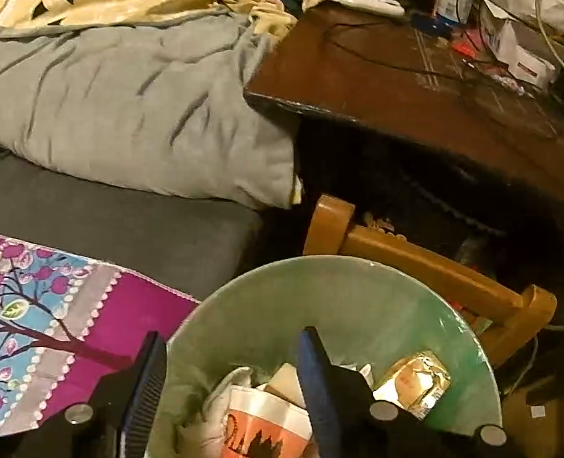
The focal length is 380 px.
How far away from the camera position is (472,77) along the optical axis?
0.50 m

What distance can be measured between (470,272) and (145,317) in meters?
0.29

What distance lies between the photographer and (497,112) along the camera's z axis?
428mm

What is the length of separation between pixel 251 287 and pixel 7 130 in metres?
0.38

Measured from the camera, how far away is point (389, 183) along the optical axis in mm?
553

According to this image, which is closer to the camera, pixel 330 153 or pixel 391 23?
pixel 330 153

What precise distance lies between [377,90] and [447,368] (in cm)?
29.2

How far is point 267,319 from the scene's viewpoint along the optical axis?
0.29 meters

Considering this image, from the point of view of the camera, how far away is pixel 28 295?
278mm

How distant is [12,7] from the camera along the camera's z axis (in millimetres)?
497

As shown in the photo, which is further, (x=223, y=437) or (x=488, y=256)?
(x=488, y=256)

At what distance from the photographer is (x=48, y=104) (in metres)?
0.37

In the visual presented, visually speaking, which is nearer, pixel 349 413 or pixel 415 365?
pixel 349 413

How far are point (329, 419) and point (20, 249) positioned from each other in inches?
14.20

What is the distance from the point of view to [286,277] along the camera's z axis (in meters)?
0.28

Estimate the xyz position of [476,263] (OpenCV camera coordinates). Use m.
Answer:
(0.322, 0.051, 0.560)

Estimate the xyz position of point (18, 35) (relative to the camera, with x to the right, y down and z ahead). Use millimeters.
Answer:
(-469, -372, 503)

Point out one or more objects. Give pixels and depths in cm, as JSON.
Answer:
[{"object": "green trash bin", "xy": [352, 299], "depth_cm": 30.4}, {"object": "orange-printed paper cup", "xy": [261, 441], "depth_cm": 24.0}, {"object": "gold wrapper", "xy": [411, 383], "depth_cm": 27.1}]
